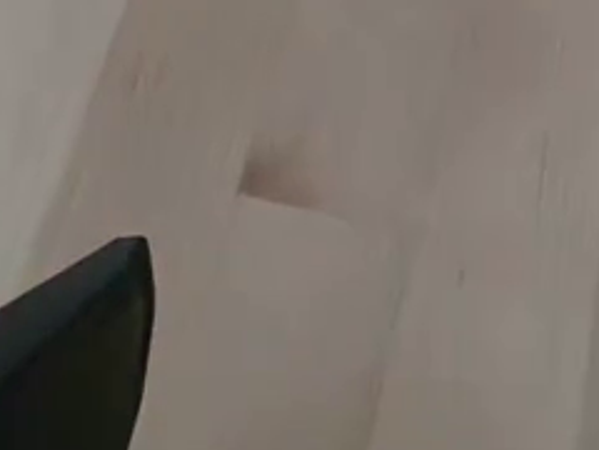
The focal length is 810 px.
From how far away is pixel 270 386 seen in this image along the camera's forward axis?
193 mm

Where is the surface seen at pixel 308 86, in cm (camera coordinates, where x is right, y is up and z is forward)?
(0.3, 3.7, 21.2)

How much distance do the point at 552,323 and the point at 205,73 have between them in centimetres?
10.9

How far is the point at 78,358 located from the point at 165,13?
0.16 meters

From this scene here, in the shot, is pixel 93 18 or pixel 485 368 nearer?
pixel 485 368

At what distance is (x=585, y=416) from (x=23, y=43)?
173 mm

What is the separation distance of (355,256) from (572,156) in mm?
62

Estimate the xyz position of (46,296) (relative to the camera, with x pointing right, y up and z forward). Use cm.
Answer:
(-2.6, -0.7, 8.6)

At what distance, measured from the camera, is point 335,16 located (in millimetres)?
217

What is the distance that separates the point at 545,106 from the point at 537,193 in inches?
0.96

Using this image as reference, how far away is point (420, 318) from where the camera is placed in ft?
0.64

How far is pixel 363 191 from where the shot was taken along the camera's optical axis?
0.20 m

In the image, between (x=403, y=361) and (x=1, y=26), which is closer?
(x=403, y=361)

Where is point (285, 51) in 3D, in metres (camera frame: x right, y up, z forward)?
(-0.004, 0.047, 0.215)

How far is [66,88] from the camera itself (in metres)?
0.22

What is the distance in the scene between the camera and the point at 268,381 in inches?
7.63

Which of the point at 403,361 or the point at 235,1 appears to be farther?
the point at 235,1

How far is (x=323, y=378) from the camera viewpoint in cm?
19.3

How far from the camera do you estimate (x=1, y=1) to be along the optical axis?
0.22 metres

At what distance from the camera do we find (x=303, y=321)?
197 millimetres

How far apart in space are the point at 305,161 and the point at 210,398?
62 mm
